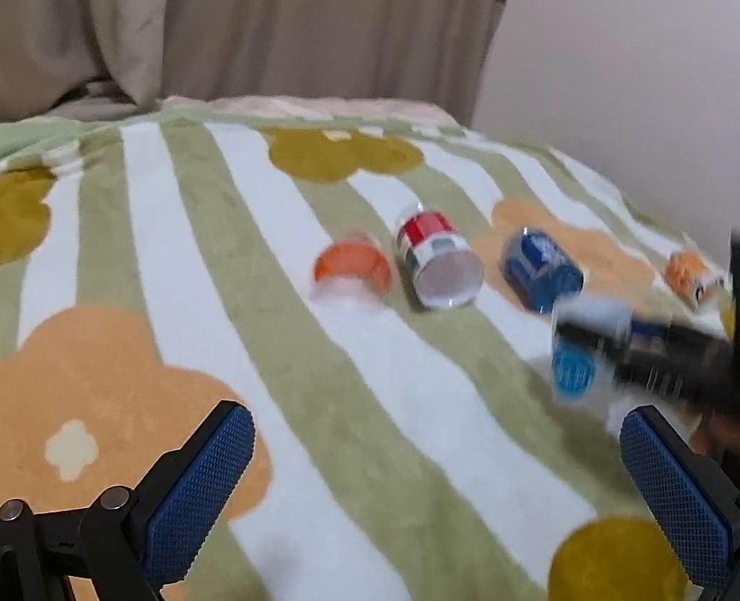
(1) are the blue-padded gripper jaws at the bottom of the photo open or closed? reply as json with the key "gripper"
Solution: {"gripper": "open"}
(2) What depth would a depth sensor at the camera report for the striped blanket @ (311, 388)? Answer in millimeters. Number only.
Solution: 316
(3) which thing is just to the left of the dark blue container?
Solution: the clear container with a red and white label
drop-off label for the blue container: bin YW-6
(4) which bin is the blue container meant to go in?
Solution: the blue container should go in bin YW-6.
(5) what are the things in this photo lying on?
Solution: a striped, flower-patterned blanket
